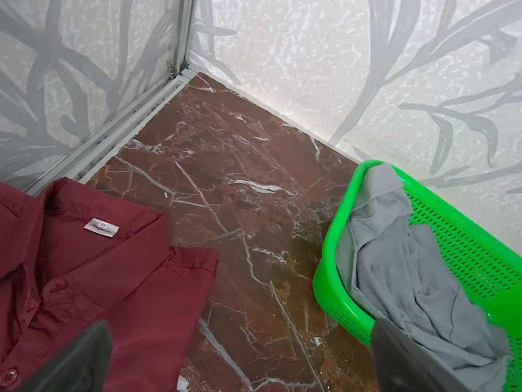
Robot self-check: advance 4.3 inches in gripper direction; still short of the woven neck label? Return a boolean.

True

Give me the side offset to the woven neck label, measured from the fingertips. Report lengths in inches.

Left: 6.4 inches.

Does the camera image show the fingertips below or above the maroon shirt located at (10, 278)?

Below.

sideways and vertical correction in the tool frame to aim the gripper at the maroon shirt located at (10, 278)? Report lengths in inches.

Left: 8.5 inches, down: 4.0 inches.

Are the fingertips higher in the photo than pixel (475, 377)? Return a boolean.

True.

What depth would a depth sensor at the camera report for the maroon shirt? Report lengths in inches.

Around 10.0 inches.

